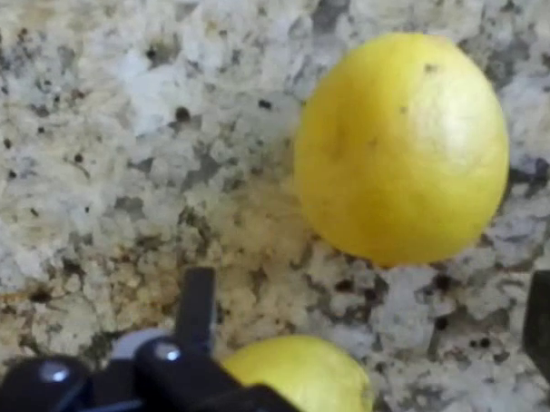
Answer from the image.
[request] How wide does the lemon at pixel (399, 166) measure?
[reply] Probably around 55 mm.
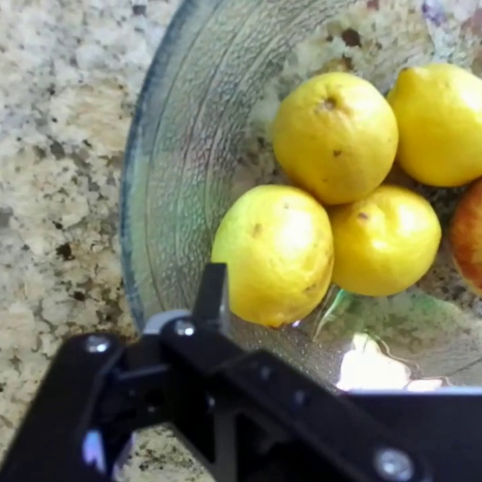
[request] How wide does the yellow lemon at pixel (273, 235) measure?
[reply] Probably around 53 mm.
